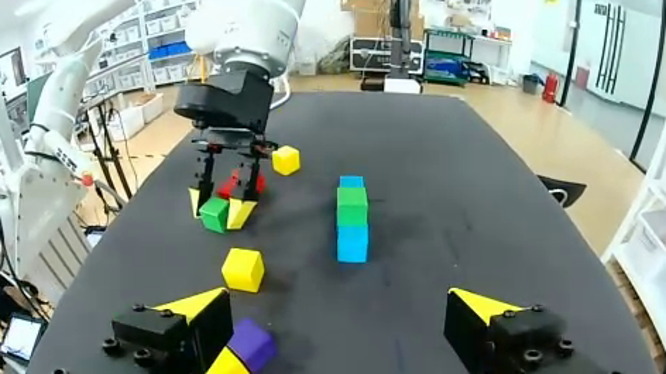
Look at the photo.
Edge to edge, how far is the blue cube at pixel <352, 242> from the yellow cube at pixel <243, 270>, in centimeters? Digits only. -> 7.6
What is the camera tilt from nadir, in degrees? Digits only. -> 56
